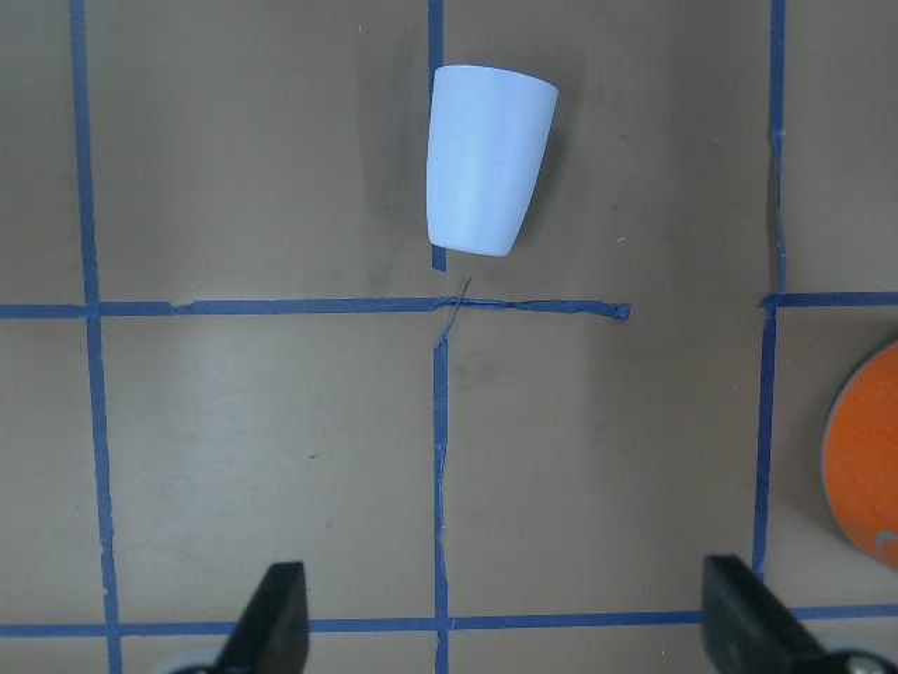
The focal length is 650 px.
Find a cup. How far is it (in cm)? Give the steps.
Location: (491, 113)
Endpoints: (463, 249), (499, 69)
Apparent size = √((499 − 463)² + (249 − 69)²) = 184 px
Actual size ≈ 10.7 cm
Distance = focal length × actual size / apparent size = 650 × 10.7 / 184 = 37.8 cm
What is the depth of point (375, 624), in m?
0.479
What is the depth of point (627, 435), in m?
0.472
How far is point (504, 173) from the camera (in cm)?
39.5
